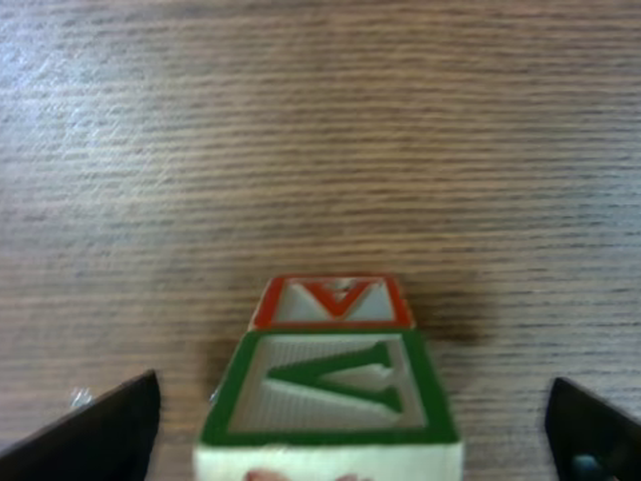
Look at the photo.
Needed: the hand-frame displacement taking the fingertips to the top cube. Give it in centimetres. No need to be exact. 0 cm to the left, 2 cm up and 1 cm forward to reach the top cube.
